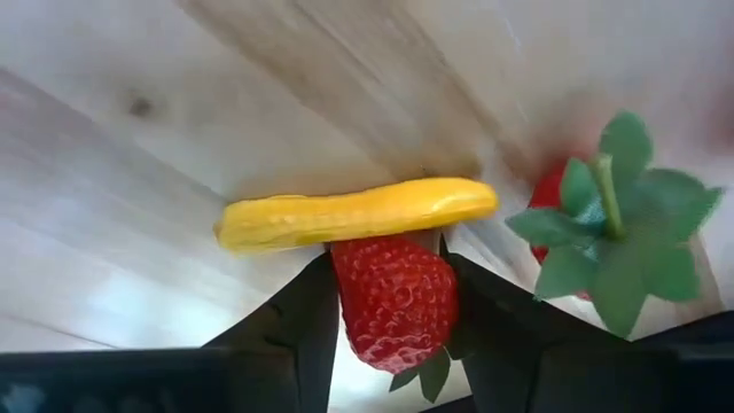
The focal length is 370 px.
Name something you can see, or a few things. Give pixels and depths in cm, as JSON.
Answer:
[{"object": "strawberry", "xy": [393, 295], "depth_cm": 8.1}]

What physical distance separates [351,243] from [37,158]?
0.070m

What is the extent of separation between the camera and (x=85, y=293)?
0.115 m

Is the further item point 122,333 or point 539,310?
point 122,333

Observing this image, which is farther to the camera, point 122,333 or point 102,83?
point 122,333

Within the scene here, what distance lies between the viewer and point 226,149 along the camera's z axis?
81 millimetres

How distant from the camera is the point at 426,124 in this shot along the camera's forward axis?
8.1 centimetres

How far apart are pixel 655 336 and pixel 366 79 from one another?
181mm

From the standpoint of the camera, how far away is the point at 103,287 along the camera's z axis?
0.113 meters

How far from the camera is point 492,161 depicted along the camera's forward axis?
8.9cm

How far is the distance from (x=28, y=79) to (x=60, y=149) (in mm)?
16

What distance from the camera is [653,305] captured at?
149 mm

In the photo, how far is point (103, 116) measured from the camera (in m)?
0.074

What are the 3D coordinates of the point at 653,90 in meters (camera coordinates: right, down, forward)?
(0.061, -0.025, 0.078)

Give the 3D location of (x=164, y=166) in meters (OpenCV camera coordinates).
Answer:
(-0.045, -0.009, 0.083)

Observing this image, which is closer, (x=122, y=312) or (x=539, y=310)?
(x=539, y=310)

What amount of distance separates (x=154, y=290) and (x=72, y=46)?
0.253 feet

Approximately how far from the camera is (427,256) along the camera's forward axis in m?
0.088
